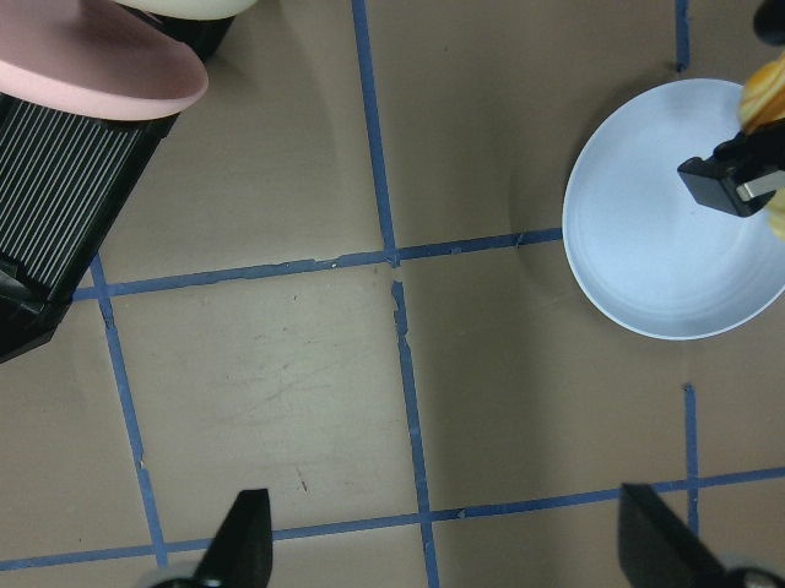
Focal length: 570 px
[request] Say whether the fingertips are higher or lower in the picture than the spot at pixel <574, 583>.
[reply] Higher.
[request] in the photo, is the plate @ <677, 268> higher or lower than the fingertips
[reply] Higher.
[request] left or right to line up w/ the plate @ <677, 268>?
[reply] Right.
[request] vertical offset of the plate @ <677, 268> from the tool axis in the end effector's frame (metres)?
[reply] 0.05 m up.
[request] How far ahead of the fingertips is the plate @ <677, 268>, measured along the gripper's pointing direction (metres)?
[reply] ~0.31 m.
